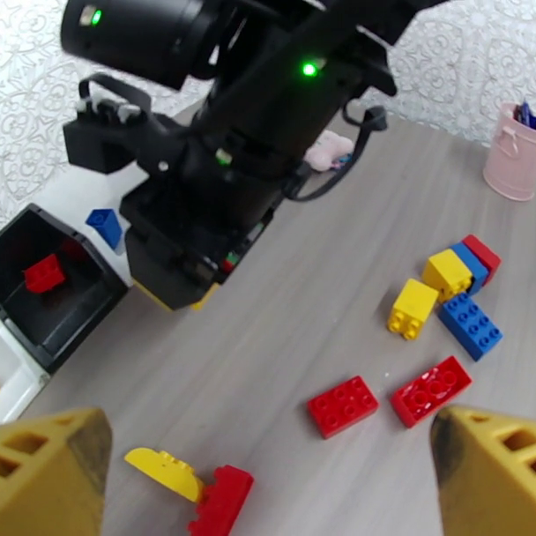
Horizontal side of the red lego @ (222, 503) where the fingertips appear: right
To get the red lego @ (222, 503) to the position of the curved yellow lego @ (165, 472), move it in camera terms 4.3 cm left, 1.3 cm up and 1.7 cm forward.
